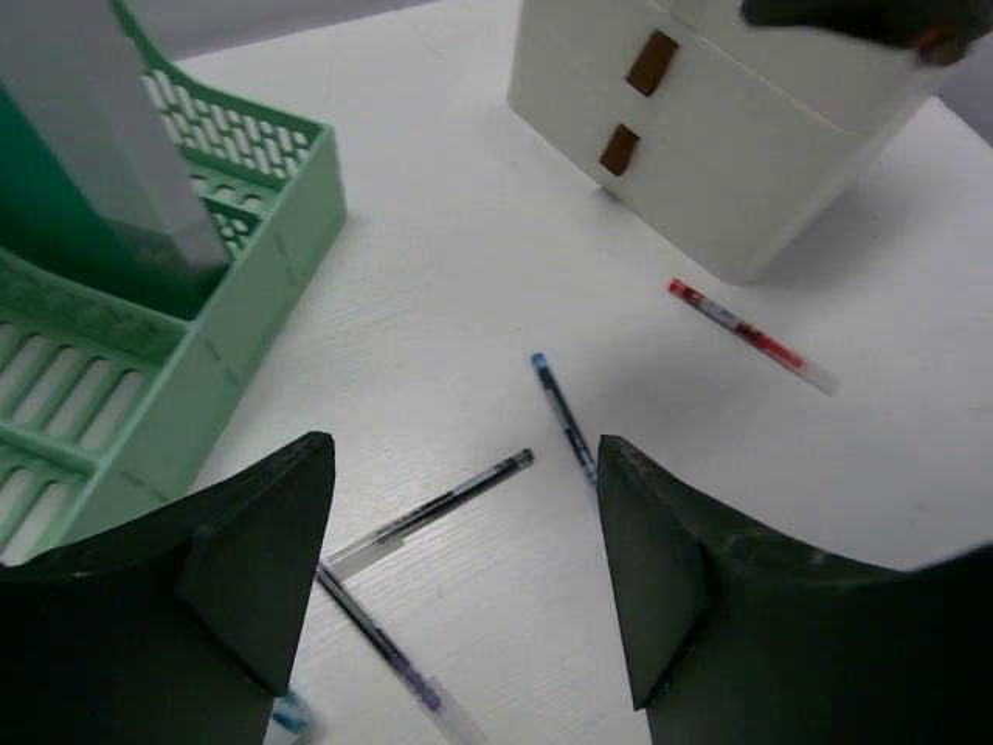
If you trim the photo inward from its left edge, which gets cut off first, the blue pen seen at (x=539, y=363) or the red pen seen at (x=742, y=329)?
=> The blue pen
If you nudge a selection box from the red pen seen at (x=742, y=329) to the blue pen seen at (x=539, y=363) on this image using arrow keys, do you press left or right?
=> Left
